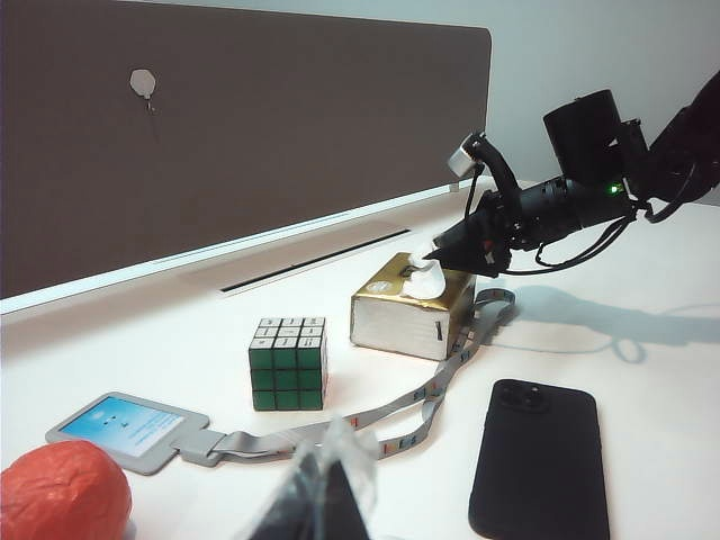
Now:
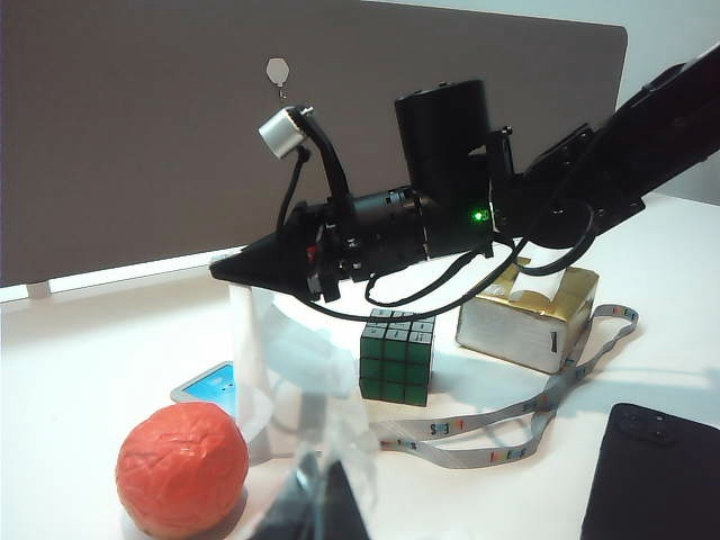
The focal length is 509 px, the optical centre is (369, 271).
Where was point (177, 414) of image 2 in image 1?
[42, 458]
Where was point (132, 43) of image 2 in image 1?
out of view
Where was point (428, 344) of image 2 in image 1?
[317, 348]
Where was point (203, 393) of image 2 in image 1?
[81, 430]
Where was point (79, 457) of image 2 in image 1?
out of view
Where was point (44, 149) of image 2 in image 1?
out of view
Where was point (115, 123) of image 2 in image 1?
out of view
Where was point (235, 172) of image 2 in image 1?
[106, 190]
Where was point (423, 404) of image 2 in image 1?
[318, 408]
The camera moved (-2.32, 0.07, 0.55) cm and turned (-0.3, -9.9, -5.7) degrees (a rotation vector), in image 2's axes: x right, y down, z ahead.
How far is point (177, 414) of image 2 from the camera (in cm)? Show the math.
Match in image 1: (42, 458)
Lens distortion: small
Without the rotation = (42, 458) rotated by (0.3, 9.9, 5.7) degrees = (140, 412)
Disparity in x = 140 - 177 = -37 px
Pixels from centre = 140 - 369 = -229 px
Depth = (focal length * move right - pixels from centre * move ahead) / disparity = (509 * (-2.32) - (-229) * 0.55) / (-37) = (-1180.88 - (-125.95)) / (-37) = -1054.93 / (-37) = 28.5 cm
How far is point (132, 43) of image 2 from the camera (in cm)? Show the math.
Match in image 1: out of view, so can't triangulate
Depth ~ 56.0 cm
